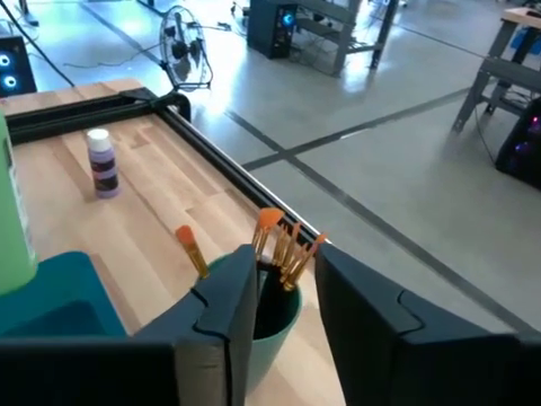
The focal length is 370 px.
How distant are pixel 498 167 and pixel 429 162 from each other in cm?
46.0

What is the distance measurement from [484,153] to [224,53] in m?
2.35

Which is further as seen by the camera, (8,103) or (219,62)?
(219,62)

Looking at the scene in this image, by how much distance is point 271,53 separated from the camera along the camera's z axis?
3.42 m

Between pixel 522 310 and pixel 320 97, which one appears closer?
pixel 522 310

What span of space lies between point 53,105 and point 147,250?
1.405 feet

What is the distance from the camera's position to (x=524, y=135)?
2.25 meters

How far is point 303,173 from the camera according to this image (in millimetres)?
2129

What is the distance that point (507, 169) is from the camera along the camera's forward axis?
239.1 cm

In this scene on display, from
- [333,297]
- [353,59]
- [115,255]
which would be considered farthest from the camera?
[353,59]

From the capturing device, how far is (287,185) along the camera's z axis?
2015 mm

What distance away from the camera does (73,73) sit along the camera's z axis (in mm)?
2692

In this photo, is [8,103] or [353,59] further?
[353,59]

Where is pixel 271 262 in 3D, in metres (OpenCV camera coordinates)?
(0.000, 0.051, 0.317)

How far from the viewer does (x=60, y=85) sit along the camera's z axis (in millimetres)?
2532

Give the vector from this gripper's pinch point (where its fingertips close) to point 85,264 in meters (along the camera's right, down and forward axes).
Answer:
(-0.196, 0.045, 0.257)

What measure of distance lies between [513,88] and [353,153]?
1431 millimetres

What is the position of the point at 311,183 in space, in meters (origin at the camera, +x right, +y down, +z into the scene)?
(0.227, -0.111, 2.063)

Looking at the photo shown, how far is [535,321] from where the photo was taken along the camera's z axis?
153.6cm

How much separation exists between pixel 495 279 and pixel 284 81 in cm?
216.3

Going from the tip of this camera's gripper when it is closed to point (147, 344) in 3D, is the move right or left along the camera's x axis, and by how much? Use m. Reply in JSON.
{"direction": "left", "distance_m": 0.019}

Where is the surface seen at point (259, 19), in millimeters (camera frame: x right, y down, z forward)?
(-102, -1697, 3369)

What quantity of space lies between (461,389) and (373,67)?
154.94 inches

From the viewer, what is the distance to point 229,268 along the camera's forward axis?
0.09 meters

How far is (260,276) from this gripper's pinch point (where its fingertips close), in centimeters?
21.9

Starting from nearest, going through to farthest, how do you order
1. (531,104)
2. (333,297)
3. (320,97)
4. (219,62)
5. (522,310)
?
(333,297) → (522,310) → (531,104) → (320,97) → (219,62)

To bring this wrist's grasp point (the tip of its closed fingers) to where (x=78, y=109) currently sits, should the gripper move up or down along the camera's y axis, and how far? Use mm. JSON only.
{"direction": "up", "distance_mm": 194}
